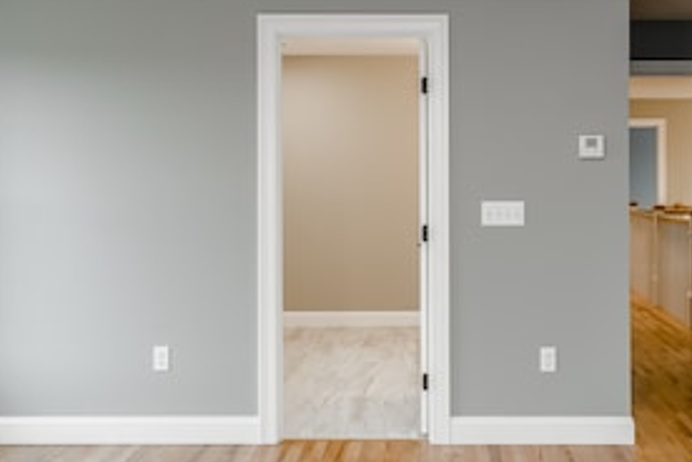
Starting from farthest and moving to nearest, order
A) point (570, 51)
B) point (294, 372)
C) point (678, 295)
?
point (678, 295), point (294, 372), point (570, 51)

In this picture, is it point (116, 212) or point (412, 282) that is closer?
point (116, 212)

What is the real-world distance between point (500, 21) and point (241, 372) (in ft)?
7.19

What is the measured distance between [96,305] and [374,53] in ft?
13.1

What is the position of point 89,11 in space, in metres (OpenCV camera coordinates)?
(-1.28, -1.11, 4.64)

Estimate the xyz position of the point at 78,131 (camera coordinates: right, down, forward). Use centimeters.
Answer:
(-133, -51, 469)

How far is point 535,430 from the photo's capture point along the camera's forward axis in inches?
177

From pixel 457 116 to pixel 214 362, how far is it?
1742 mm

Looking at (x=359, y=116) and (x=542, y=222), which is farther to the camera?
(x=359, y=116)

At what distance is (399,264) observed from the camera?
318 inches

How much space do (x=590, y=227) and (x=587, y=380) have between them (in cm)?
77

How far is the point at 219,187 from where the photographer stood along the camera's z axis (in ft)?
15.2

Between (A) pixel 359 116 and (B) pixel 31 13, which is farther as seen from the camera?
(A) pixel 359 116

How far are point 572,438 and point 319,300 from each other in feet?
13.0

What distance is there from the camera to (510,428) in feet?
14.8

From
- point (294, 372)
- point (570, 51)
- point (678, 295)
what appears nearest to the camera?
point (570, 51)

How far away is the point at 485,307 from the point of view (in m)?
4.51

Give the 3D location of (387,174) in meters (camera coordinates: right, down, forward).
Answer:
(0.38, -0.51, 8.05)

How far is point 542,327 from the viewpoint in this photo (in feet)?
14.7

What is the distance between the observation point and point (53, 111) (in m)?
4.70

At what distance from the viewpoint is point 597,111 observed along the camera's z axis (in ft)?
14.4

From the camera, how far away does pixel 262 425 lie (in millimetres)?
4671

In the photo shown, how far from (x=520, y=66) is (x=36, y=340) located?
280 centimetres
